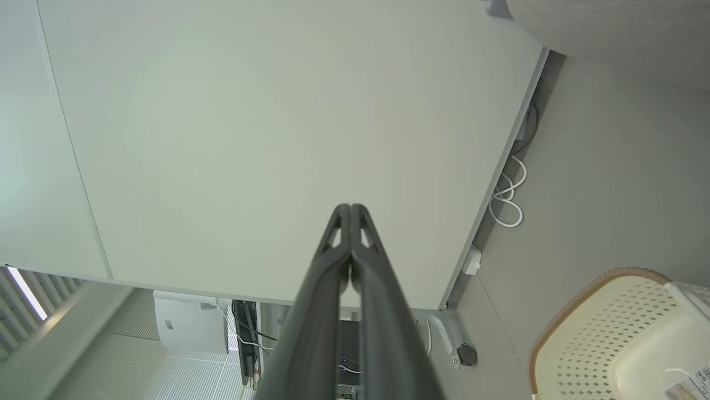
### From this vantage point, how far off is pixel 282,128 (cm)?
68.4 cm

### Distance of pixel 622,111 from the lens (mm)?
485 mm

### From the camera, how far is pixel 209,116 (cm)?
66.6 cm

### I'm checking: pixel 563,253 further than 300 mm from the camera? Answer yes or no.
yes

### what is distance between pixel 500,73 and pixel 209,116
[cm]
71.2 cm

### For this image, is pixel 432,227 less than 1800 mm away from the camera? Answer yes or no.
yes

